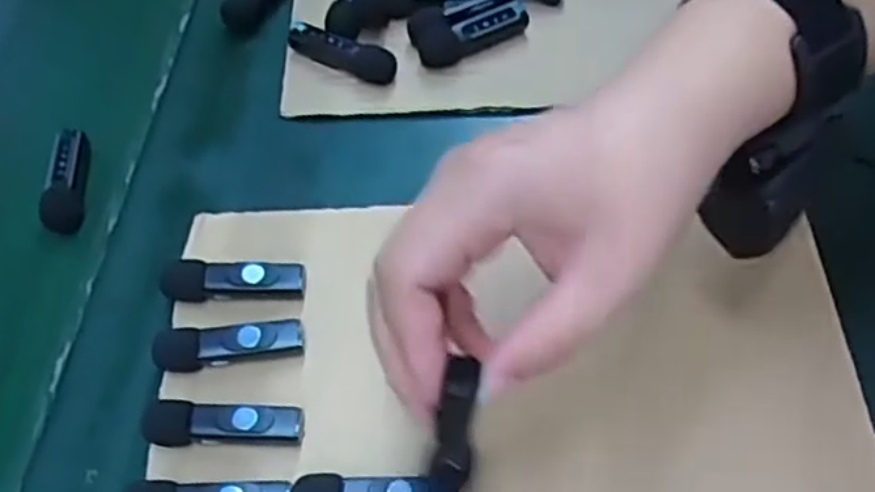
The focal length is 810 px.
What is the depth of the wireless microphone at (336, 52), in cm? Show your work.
Edge pixels: (289, 31), (396, 73)
Physical size across the view ≈ 6.4 cm
Size in pixels = √((396 − 289)² + (73 − 31)²) = 115 px
Distance from the camera = focal length × physical size ÷ size in pixels = 810 × 6.4 ÷ 115 = 45.1 cm
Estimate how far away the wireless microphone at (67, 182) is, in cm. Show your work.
Edge pixels: (70, 129), (58, 237)
Physical size across the view ≈ 5.7 cm
Size in pixels = √((70 − 58)² + (237 − 129)²) = 109 px
Distance from the camera = focal length × physical size ÷ size in pixels = 810 × 5.7 ÷ 109 = 42.4 cm
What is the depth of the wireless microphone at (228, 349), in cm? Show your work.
Edge pixels: (152, 353), (304, 340)
Physical size across the view ≈ 6.7 cm
Size in pixels = √((304 − 152)² + (353 − 340)²) = 153 px
Distance from the camera = focal length × physical size ÷ size in pixels = 810 × 6.7 ÷ 153 = 35.5 cm
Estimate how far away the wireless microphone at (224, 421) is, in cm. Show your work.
Edge pixels: (142, 423), (304, 423)
Physical size across the view ≈ 6.7 cm
Size in pixels = 304 − 142 = 162 px
Distance from the camera = focal length × physical size ÷ size in pixels = 810 × 6.7 ÷ 162 = 33.5 cm
